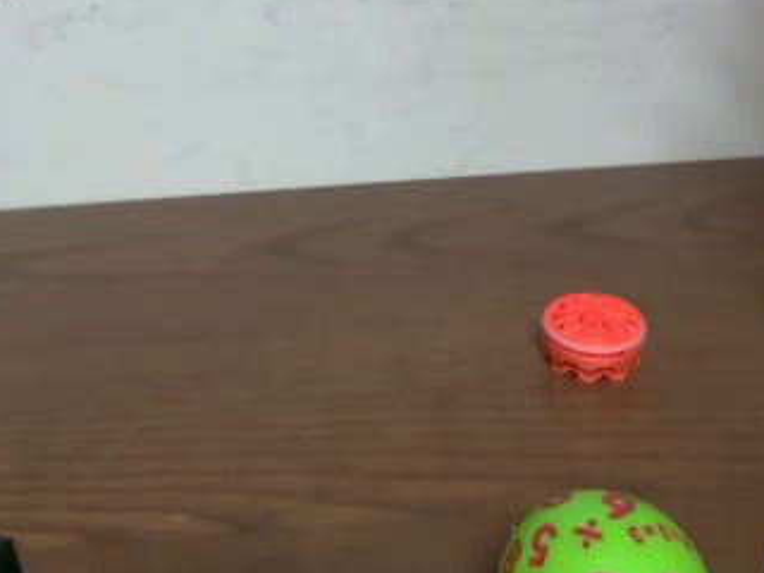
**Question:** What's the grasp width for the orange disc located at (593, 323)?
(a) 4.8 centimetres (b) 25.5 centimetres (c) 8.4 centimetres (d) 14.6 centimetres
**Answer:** (a)

